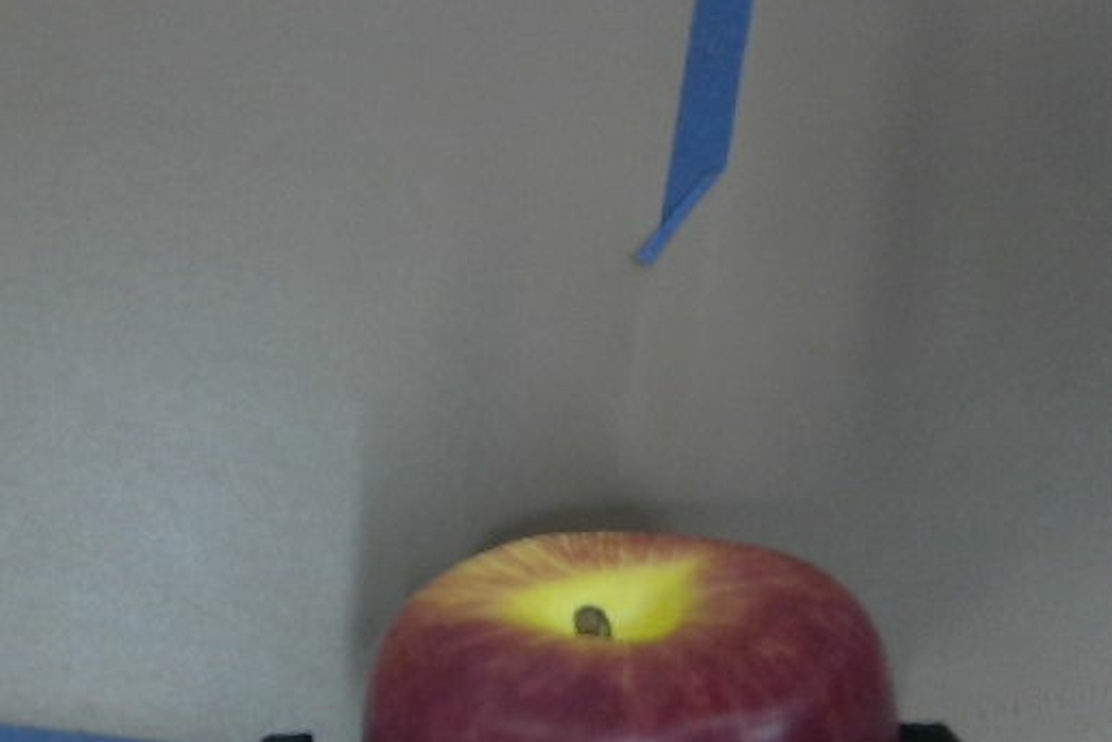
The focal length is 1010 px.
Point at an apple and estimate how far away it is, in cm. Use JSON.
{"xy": [621, 723], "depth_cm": 11.7}
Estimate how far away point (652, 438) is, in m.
0.177
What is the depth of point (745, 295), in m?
0.176
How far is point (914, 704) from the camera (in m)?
0.182
